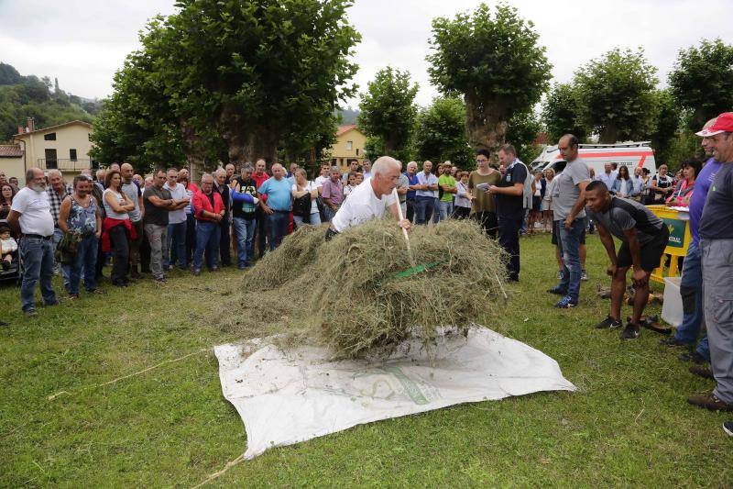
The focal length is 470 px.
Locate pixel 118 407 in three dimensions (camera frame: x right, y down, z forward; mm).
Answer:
(-2102, 1383, 4020)

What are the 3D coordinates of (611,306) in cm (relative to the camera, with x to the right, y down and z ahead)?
(301, 76, 581)

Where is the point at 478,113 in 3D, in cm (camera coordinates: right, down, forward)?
(464, -542, 1961)

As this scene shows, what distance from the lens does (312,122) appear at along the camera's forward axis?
13.1 m

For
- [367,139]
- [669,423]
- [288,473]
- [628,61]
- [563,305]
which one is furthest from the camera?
[367,139]

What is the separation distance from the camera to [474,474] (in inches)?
120

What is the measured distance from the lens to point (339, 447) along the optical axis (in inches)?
133

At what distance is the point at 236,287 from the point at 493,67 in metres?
14.3

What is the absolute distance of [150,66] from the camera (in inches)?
791

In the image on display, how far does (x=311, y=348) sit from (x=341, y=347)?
3.00ft

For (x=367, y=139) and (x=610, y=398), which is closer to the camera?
(x=610, y=398)

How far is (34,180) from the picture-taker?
21.7 ft

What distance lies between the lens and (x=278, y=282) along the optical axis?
8.15m

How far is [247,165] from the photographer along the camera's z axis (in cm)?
1064

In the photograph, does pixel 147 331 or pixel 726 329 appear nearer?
pixel 726 329

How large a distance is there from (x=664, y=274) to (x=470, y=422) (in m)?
6.05

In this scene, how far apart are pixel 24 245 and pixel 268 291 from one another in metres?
3.48

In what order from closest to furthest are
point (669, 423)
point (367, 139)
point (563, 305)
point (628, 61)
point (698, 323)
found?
point (669, 423), point (698, 323), point (563, 305), point (628, 61), point (367, 139)

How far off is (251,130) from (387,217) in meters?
9.46

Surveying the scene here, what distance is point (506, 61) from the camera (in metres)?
18.0

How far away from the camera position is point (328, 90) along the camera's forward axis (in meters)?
12.7

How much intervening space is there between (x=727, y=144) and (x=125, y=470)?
5.03 meters
